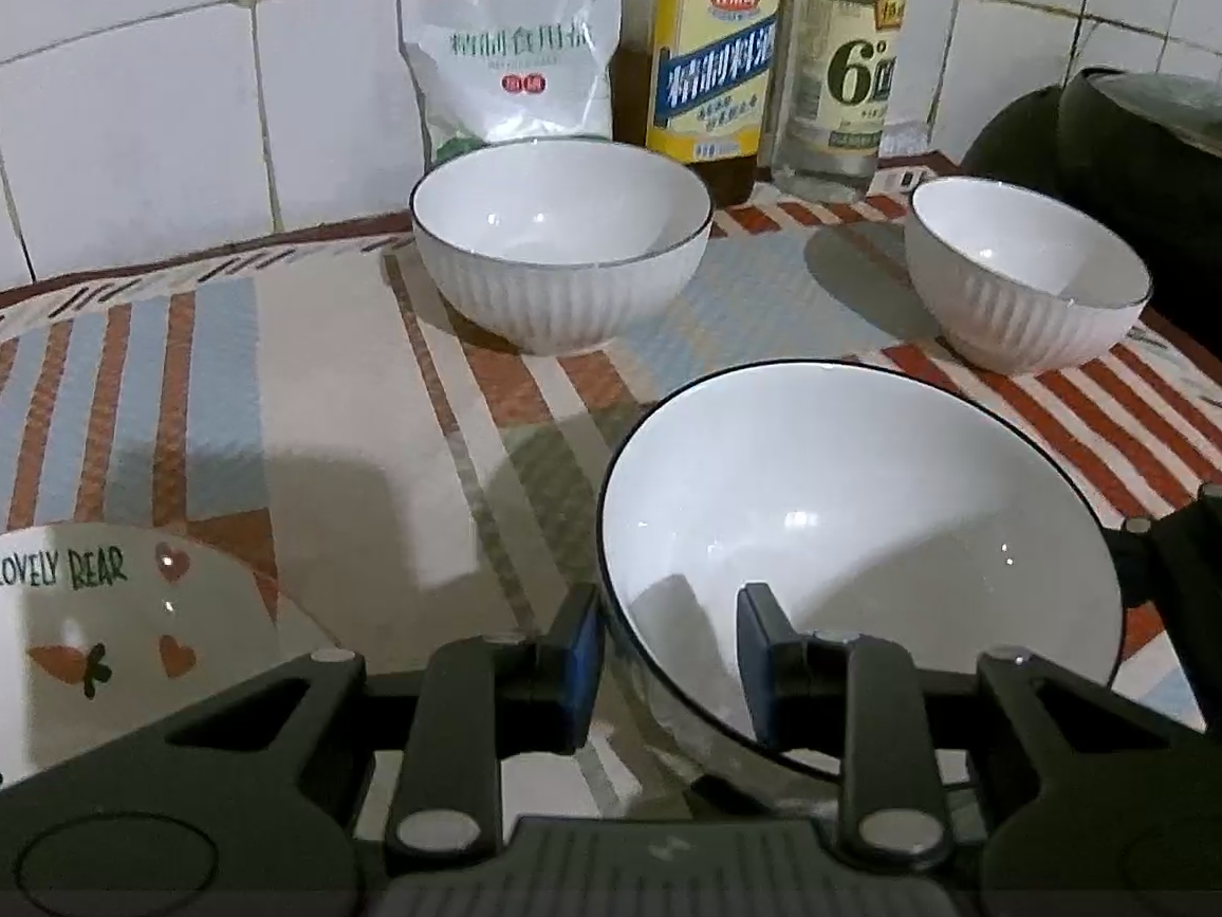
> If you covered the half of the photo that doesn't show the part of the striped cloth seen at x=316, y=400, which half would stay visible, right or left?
left
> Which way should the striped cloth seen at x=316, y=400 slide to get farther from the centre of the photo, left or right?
left
